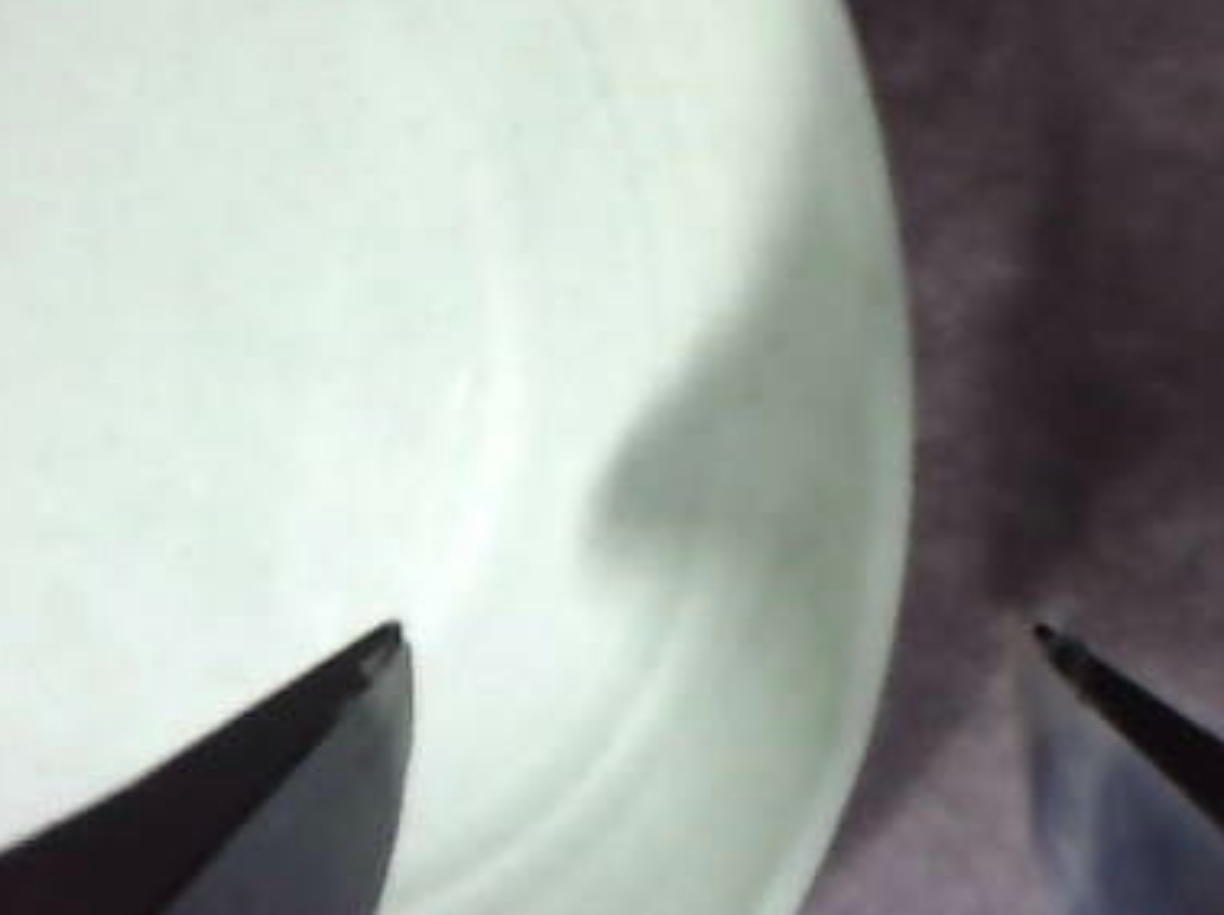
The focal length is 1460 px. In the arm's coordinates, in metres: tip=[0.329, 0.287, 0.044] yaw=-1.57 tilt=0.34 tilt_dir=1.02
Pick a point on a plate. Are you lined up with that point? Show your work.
Plate: pixel (280, 170)
Where the gripper would land: (805, 646)
Gap right in the image ≈ -0.058 m
Gap up in the image ≈ 0.043 m
Image right, in the arm's axes = (cos(yaw), sin(yaw)) = (cos(-1.57), sin(-1.57)) = (0.001, -1.000)
Image up, in the arm's axes = (-sin(yaw), cos(yaw)) = (1.000, 0.001)
Move = gap right * image right + gap up * image up = -0.058 * (0.001, -1.000) + 0.043 * (1.000, 0.001) = (0.043, 0.058) m
Goal = tip + move = (0.329, 0.287) + (0.043, 0.058) = (0.372, 0.345) m
Distance to move = sqrt(0.043^2 + 0.058^2) = 0.072 m
Lined up (within 0.02 m)? 0.072 >= 0.02, so no
